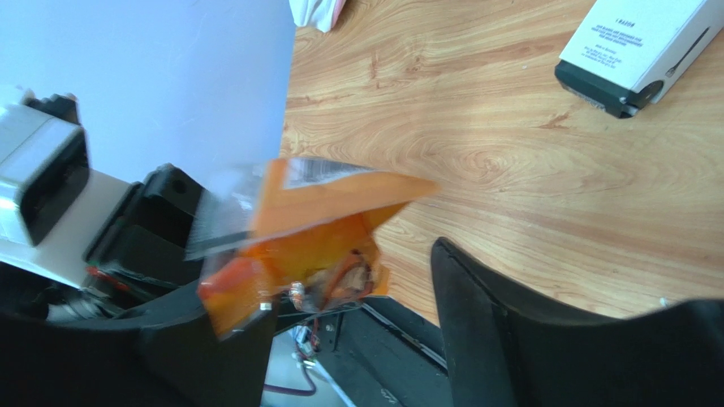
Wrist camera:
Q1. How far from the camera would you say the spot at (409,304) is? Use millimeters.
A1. 405 millimeters

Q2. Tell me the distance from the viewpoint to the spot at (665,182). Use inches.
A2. 8.7 inches

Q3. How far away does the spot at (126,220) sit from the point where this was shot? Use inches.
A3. 6.8 inches

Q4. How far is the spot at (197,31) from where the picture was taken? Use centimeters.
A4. 70.8 centimeters

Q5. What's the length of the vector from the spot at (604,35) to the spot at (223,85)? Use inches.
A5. 27.3 inches

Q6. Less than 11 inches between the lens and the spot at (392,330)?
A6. No

